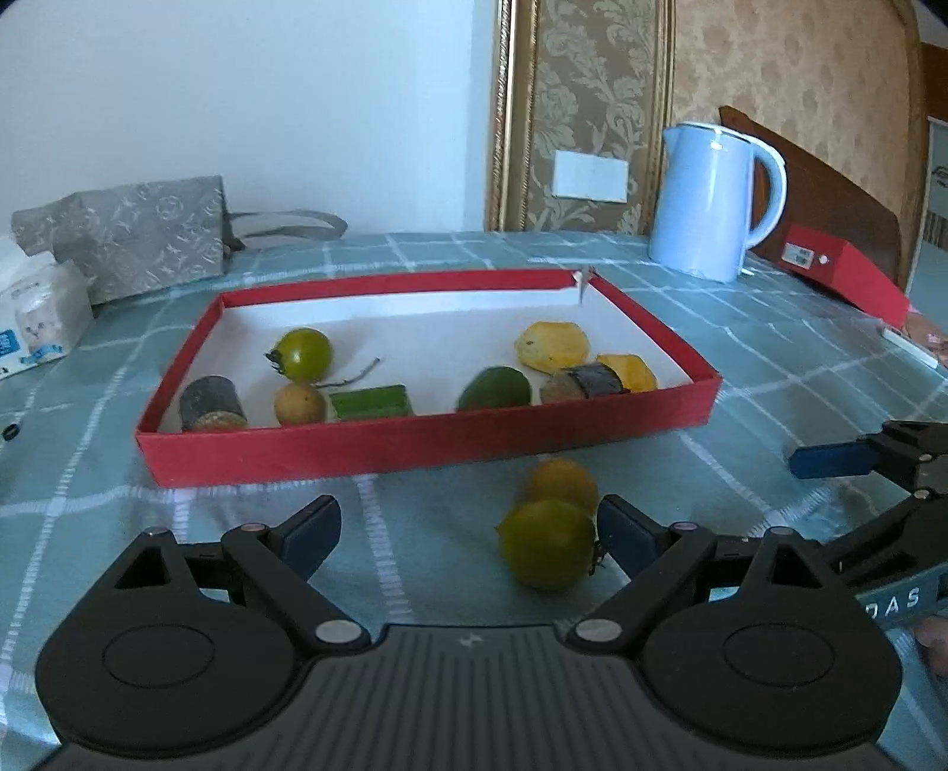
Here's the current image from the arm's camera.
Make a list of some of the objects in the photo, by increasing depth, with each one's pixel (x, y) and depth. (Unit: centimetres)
1. yellow fruit: [547, 545], 14.3 cm
2. yellow fruit: [555, 478], 17.7 cm
3. red box: [258, 455], 17.8 cm
4. green rectangular block: [391, 401], 19.8 cm
5. yellow fruit: [295, 403], 20.5 cm
6. green avocado: [495, 387], 21.9 cm
7. green tomato: [304, 354], 24.3 cm
8. yellow fruit: [635, 376], 25.1 cm
9. yellow fruit: [545, 347], 27.9 cm
10. red and white tray: [432, 333], 32.9 cm
11. gray patterned bag: [132, 239], 36.3 cm
12. light blue pitcher: [701, 229], 55.3 cm

